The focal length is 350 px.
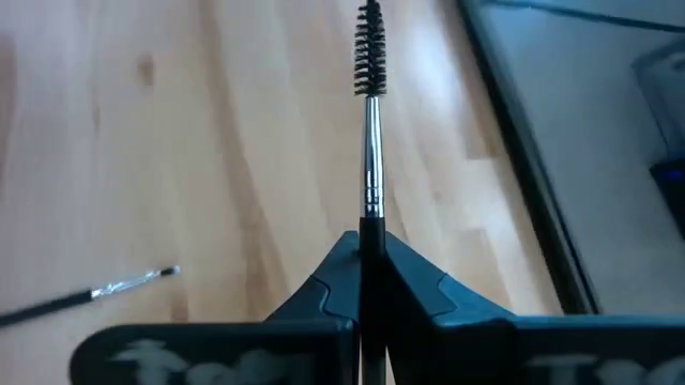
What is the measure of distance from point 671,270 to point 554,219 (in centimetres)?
218.3

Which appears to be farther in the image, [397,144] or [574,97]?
[574,97]

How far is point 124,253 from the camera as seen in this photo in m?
0.176

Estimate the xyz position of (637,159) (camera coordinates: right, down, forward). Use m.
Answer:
(1.704, -0.170, 1.972)

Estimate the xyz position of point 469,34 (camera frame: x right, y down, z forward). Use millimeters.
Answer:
(124, -148, 331)

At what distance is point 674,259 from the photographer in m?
1.819

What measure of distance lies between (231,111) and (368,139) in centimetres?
15.1

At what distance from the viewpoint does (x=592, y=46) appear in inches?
85.24

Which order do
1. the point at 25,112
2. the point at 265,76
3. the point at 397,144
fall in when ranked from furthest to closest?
the point at 397,144, the point at 265,76, the point at 25,112

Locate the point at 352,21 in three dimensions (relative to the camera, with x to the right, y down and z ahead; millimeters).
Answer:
(10, -137, 284)

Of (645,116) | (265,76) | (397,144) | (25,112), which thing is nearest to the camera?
(25,112)

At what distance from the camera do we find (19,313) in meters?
0.154

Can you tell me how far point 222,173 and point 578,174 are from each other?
1.974 metres

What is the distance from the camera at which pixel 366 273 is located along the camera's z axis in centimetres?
8.8

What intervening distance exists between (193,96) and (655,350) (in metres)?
0.229

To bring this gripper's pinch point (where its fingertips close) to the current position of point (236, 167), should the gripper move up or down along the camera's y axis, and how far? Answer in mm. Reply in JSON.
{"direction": "up", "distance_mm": 32}

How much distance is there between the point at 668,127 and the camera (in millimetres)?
2220

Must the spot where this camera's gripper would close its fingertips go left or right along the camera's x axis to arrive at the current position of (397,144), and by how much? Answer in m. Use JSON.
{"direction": "right", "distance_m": 0.033}

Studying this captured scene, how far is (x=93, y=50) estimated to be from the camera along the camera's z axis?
19.9 cm

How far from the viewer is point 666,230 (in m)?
1.870

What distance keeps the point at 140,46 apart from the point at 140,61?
1.1cm

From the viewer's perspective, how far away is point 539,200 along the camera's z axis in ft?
0.948

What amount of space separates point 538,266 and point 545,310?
0.112 ft

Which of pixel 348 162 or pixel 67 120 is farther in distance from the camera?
pixel 348 162

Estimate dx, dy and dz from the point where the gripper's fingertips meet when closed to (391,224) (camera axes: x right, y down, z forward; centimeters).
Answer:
(2.5, 0.5, 13.2)

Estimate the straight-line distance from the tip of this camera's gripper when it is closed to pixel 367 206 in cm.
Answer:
2.2
